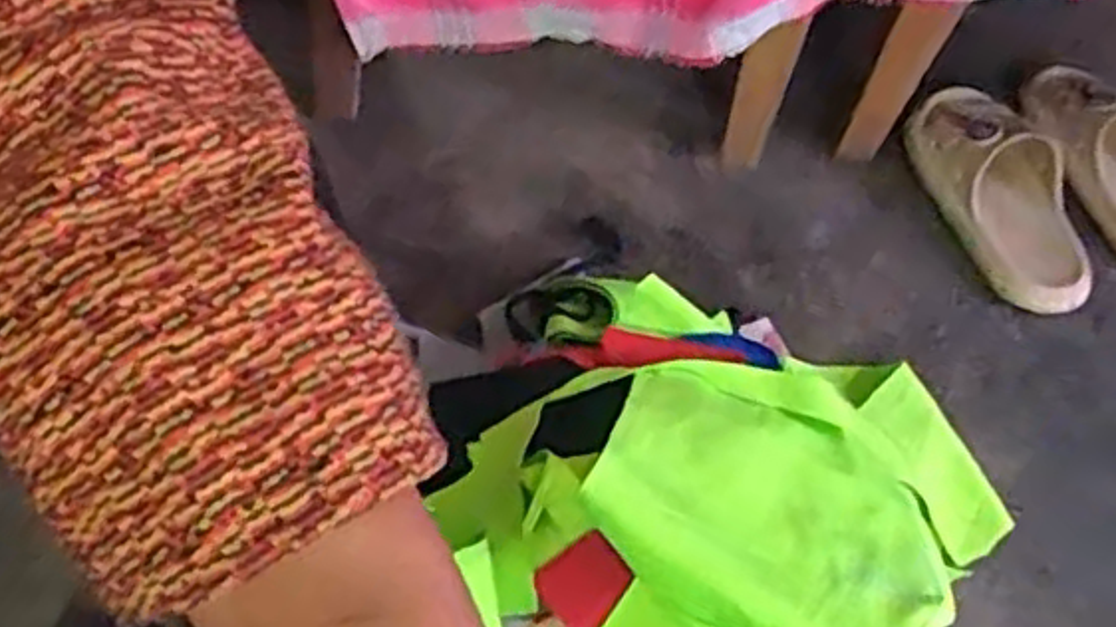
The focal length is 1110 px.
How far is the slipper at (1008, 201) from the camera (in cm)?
90.7
